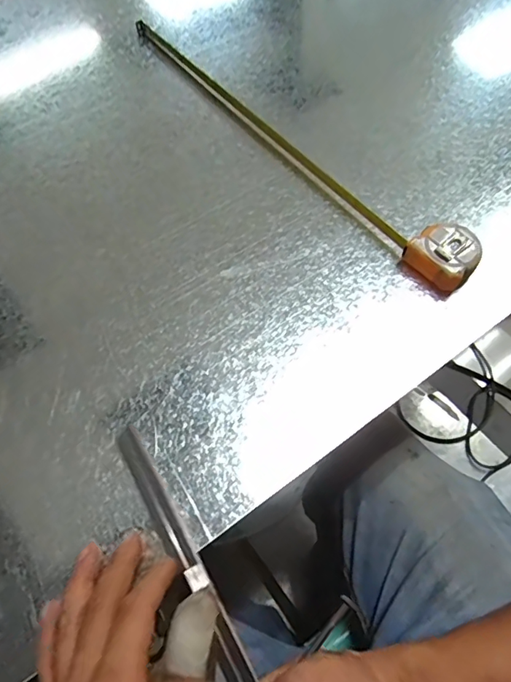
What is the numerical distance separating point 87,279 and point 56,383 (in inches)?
4.27

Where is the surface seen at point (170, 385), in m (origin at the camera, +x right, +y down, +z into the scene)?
(-0.072, 0.038, 0.397)

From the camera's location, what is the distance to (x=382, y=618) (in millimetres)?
457

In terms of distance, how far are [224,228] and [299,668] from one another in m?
0.375

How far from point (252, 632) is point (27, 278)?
416 millimetres

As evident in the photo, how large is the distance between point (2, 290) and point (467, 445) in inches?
38.53

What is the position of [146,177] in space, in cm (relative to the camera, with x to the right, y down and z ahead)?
(-12.0, -18.0, 51.6)

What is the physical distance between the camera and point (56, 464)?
368mm

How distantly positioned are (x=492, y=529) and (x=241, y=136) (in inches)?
19.89

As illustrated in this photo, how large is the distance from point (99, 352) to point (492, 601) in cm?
41.7

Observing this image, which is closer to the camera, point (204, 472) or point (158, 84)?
point (204, 472)

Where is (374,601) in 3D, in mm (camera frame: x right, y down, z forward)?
(121, 265, 477)

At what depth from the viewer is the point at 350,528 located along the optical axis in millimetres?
528

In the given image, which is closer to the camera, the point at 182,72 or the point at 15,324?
the point at 15,324

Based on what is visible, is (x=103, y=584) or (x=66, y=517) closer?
(x=103, y=584)

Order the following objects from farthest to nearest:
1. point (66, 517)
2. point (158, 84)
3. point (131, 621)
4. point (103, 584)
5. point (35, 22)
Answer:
point (35, 22)
point (158, 84)
point (66, 517)
point (103, 584)
point (131, 621)

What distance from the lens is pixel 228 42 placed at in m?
0.641

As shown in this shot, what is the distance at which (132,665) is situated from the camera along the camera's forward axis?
24.3cm

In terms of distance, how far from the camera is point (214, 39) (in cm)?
64.3

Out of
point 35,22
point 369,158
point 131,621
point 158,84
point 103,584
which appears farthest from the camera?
point 35,22

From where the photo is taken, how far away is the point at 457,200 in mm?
492

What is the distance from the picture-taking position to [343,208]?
1.609ft

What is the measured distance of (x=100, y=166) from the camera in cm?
52.5
